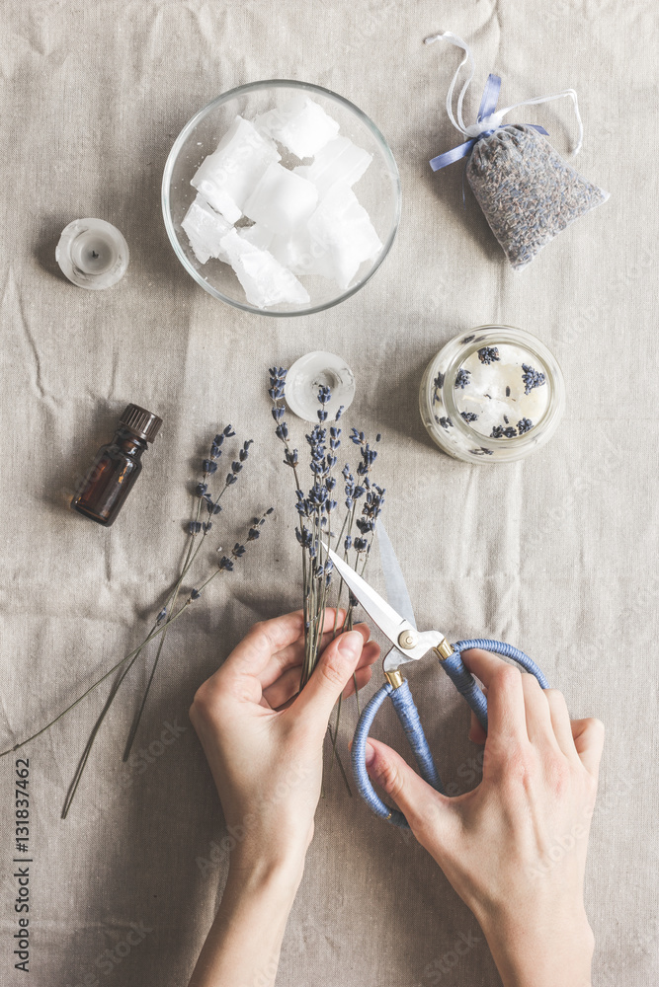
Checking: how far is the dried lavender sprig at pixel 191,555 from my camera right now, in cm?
50.7
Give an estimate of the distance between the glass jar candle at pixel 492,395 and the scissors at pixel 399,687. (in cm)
15.6
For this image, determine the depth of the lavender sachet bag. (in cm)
48.2
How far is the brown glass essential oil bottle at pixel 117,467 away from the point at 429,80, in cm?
27.1
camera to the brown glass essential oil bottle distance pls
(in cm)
49.3
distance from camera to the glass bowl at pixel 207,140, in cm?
49.3
